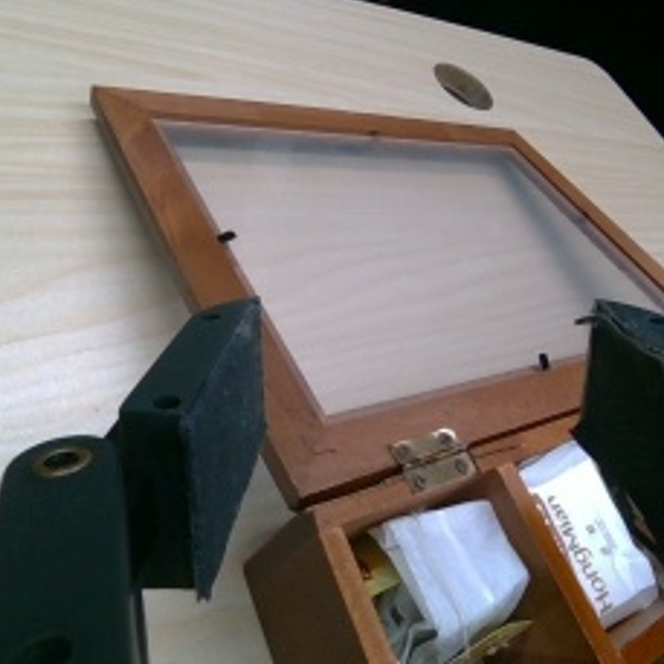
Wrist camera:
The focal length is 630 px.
If this photo were cropped to just its right half, would most of the brass hinge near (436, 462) survive the crop?
yes
If the gripper ignored the item closer to the image's top edge, which of the brass hinge or the lid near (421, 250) would it pick?
the brass hinge
Towing the lid and the brass hinge away from the lens together, is the brass hinge the trailing one?
yes
